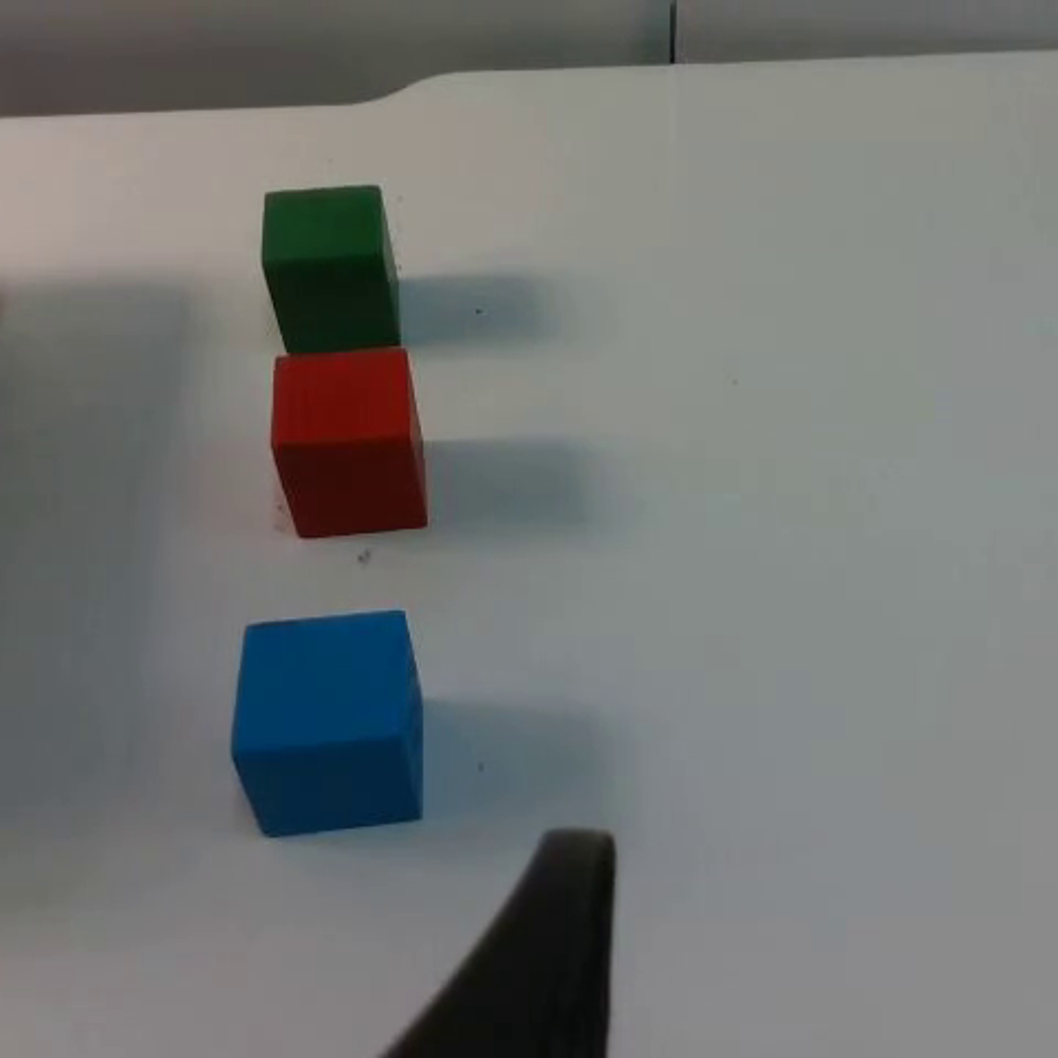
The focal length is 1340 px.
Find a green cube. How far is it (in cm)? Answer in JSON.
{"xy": [329, 265], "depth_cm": 55.0}
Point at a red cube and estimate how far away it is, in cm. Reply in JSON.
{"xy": [351, 437], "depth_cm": 48.3}
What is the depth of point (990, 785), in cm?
44.6
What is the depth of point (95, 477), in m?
0.537
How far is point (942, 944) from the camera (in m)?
0.409
